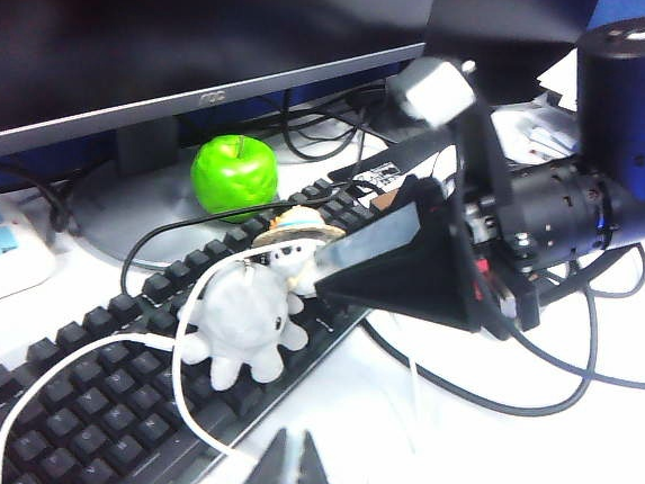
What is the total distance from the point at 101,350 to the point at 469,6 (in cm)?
55.2

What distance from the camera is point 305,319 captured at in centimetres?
39.1

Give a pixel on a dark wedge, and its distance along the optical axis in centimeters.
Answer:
(325, 278), 28.5 centimeters

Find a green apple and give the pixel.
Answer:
(235, 175)

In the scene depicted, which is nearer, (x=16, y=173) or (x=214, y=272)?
(x=214, y=272)

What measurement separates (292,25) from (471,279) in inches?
12.29

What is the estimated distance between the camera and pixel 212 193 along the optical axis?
1.539 ft

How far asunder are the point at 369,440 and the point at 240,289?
0.14 m

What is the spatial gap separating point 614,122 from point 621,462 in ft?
0.89

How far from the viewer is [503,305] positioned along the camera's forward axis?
234mm

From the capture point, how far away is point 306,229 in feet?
1.24

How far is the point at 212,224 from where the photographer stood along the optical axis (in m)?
0.50

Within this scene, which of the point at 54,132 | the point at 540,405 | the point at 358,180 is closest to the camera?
the point at 54,132

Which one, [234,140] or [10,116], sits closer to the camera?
[10,116]

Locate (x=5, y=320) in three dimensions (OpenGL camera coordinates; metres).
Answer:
(-0.239, -0.059, -0.398)

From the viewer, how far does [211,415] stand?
32.2cm

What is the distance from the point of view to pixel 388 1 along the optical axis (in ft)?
1.71

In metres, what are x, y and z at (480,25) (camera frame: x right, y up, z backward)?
(0.202, 0.278, -0.645)

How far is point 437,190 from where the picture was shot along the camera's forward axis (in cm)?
30.2
